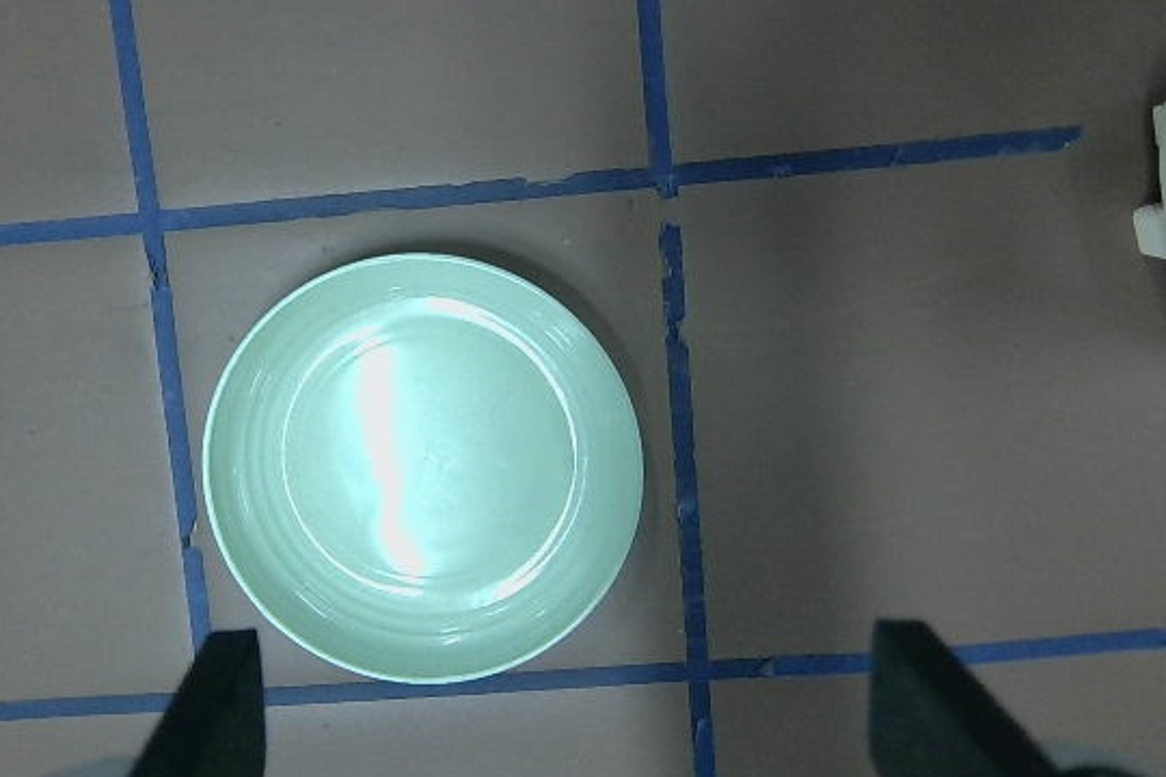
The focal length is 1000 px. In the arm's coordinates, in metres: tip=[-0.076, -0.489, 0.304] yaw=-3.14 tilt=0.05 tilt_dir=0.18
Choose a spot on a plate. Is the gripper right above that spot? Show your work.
Plate: pixel (424, 450)
Where the gripper would land: (542, 338)
Error right in the image ≈ -0.056 m
Error up in the image ≈ -0.055 m
Image right, in the arm's axes = (cos(yaw), sin(yaw)) = (cos(-3.14), sin(-3.14)) = (-1.000, -0.002)
Image up, in the arm's axes = (-sin(yaw), cos(yaw)) = (0.002, -1.000)
Move = error right · image right + error up · image up = -0.056 · (-1.000, -0.002) + (-0.055) · (0.002, -1.000) = (0.056, 0.055) m
Goal = tip + move = (-0.076, -0.489) + (0.056, 0.055) = (-0.020, -0.434) m
Distance to move = √(0.056² + 0.055²) = 0.078 m
Lined up (within 0.02 m)? 0.078 ≥ 0.02, so no
